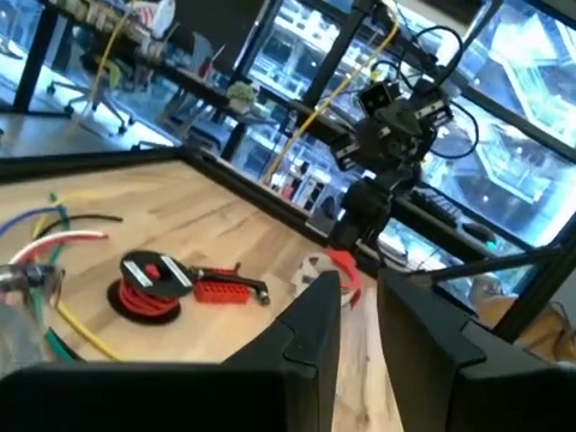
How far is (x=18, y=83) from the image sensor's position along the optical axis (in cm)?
283.4

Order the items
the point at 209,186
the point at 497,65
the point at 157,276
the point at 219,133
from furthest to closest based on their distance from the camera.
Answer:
the point at 497,65 → the point at 219,133 → the point at 209,186 → the point at 157,276

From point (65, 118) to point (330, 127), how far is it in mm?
2588

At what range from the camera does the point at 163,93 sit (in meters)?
3.285

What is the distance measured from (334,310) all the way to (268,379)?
45mm

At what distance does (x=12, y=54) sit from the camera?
3493 mm

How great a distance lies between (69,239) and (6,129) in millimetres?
2495

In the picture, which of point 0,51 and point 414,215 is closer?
point 414,215

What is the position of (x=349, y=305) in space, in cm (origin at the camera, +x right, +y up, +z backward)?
(8.7, -12.5, -53.6)

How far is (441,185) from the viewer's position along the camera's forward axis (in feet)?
11.329

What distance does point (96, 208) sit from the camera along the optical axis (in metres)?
0.474

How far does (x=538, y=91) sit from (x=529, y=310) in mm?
3113

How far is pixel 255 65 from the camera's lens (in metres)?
3.483

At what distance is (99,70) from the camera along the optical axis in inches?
117.29

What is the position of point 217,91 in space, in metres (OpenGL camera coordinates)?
(-0.354, 0.632, -2.010)

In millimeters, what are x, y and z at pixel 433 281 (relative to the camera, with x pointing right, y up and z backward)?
(280, -126, -726)

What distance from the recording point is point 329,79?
1205 mm

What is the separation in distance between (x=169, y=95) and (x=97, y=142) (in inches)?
27.31

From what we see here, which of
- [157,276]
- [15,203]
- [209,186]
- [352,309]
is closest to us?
[157,276]

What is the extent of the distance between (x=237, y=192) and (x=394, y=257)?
380 millimetres

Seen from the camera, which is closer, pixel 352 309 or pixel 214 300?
pixel 214 300

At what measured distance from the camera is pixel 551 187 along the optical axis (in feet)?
10.288

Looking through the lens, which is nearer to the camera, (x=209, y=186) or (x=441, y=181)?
(x=209, y=186)
